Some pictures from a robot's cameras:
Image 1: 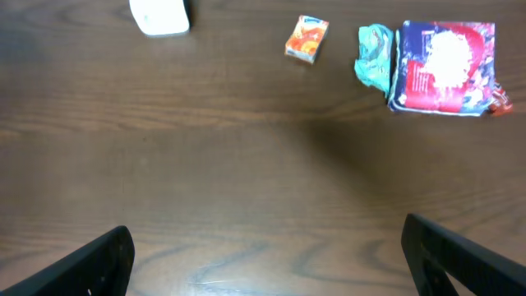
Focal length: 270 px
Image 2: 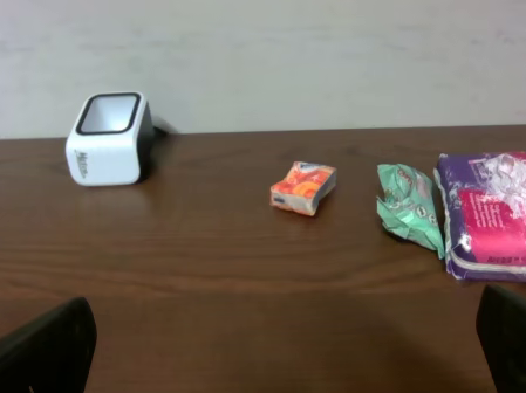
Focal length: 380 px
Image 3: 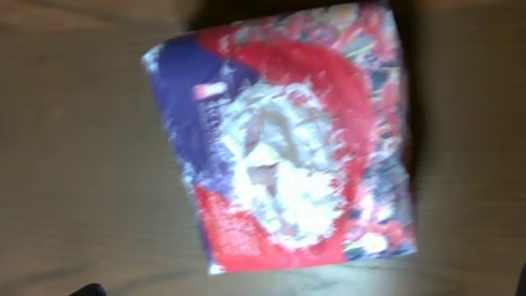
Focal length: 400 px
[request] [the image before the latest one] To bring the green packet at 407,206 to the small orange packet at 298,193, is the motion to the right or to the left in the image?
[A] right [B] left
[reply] [B] left
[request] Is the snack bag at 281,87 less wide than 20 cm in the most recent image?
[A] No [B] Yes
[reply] [B] Yes
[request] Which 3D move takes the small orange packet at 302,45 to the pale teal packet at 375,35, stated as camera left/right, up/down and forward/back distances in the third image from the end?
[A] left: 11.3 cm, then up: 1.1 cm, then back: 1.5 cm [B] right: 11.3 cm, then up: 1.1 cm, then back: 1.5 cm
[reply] [B] right: 11.3 cm, then up: 1.1 cm, then back: 1.5 cm
